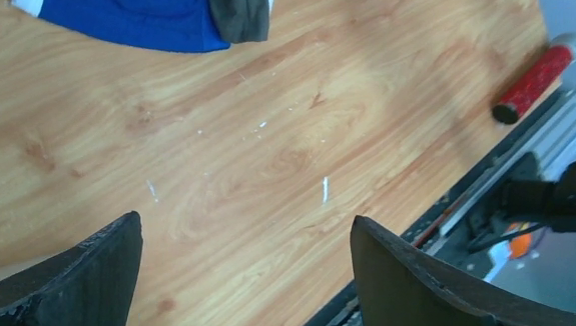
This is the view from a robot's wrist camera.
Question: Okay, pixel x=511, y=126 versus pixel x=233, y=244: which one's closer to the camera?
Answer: pixel x=233, y=244

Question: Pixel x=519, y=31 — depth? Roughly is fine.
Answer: 0.72 m

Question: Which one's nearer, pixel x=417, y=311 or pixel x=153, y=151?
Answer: pixel x=417, y=311

